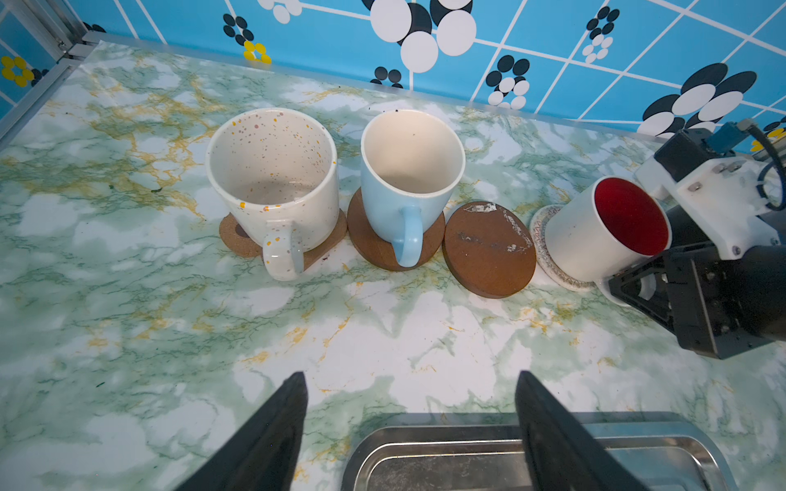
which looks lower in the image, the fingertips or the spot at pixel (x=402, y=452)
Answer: the spot at pixel (x=402, y=452)
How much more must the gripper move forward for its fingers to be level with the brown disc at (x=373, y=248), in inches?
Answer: 7.2 in
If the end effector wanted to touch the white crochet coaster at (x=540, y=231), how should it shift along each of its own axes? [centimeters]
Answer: 16.2 cm right; 6.6 cm down; 23.3 cm forward
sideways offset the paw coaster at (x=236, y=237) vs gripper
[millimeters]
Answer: 167 mm left
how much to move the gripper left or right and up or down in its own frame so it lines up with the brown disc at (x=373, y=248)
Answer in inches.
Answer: 1.3 in left; 2.2 in down
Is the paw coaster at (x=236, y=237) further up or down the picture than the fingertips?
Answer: up
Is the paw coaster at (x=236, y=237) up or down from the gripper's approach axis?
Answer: down
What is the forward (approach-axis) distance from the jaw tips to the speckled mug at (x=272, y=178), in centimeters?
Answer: 20.9 cm
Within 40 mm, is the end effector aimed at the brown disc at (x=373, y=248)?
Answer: no
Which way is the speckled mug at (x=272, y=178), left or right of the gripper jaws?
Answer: left
